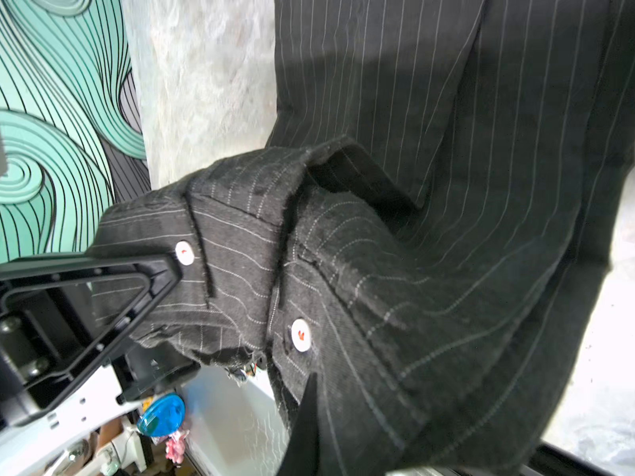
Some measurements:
Question: What is the distance between the camera and the spot at (211, 128), in cm?
Answer: 38.3 cm

Question: What's the depth of the spot at (151, 103) in this frame, in cm?
Answer: 48.4 cm

Question: camera to the spot at (251, 272) distance pls
In cm, please.
Answer: 12.5 cm

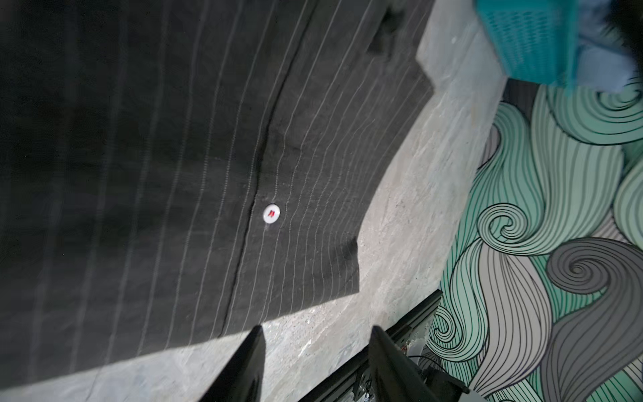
Question: What is the distance between the camera and the spot at (253, 373), in cm?
Answer: 7.5 cm

Question: What's the depth of the spot at (99, 26) in this frame, in cm?
Answer: 7.8 cm

Question: camera to the spot at (454, 198) distance pls
In cm, please.
Answer: 49.6 cm

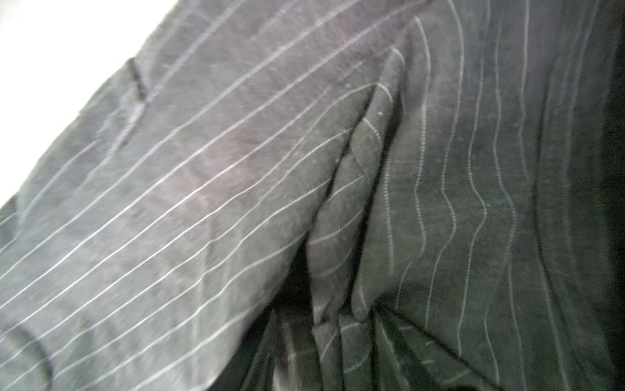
Question: What is the distance between the camera and the spot at (68, 247), in cm?
Answer: 12.0 cm

Question: What's the depth of the spot at (75, 90) in this frame, in cm?
Answer: 12.9 cm

Question: camera to the spot at (221, 158) distance pls
In cm, please.
Answer: 10.2 cm

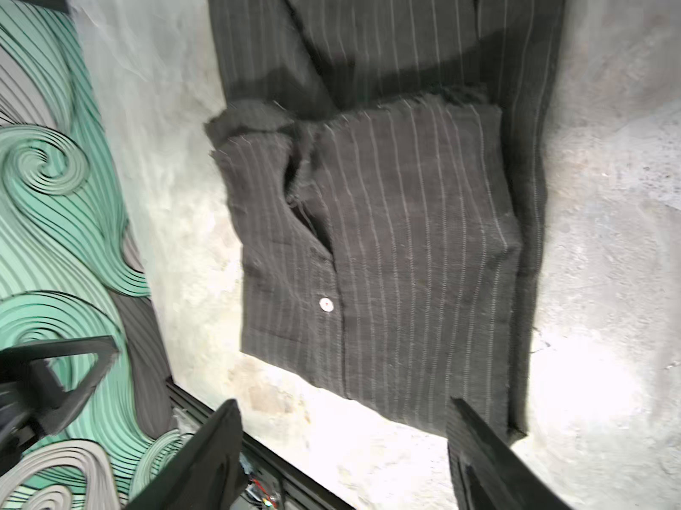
Question: What is the distance between the camera and the spot at (59, 97), in cm?
Answer: 52.3 cm

Question: What's the depth of the spot at (387, 340) in this frame, in cm?
Answer: 22.8 cm

Question: camera to the spot at (473, 279) distance pls
In cm, please.
Answer: 17.6 cm

